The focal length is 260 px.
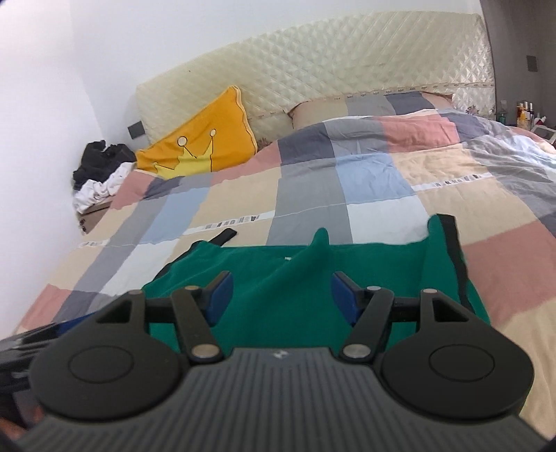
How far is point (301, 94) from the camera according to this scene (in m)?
1.05

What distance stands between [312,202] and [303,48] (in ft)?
2.61

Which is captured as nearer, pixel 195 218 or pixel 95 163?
pixel 195 218

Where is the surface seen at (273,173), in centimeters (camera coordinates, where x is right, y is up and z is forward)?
(-2.4, 12.8, 77.9)

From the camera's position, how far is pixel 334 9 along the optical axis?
0.87 meters

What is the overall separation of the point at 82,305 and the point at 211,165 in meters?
0.71

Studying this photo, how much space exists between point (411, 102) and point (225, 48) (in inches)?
34.23

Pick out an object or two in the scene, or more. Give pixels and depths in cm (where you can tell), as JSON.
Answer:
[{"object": "quilted headboard", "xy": [347, 70], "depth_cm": 96.7}, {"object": "green garment", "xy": [278, 278]}, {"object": "bed", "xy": [434, 194], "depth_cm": 51.5}, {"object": "yellow crown cushion", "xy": [205, 142], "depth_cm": 103.6}]

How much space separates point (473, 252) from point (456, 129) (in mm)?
541

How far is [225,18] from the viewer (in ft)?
3.13

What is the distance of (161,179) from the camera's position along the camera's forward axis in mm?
980

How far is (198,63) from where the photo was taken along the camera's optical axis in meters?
1.05

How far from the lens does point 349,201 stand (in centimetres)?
56.7

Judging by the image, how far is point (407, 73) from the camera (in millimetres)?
918

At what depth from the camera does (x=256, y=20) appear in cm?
95.1

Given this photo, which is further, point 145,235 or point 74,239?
point 74,239

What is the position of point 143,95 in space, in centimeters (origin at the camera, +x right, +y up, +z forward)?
(-76.5, 66.5, 116.3)

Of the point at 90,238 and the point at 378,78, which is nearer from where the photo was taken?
the point at 90,238
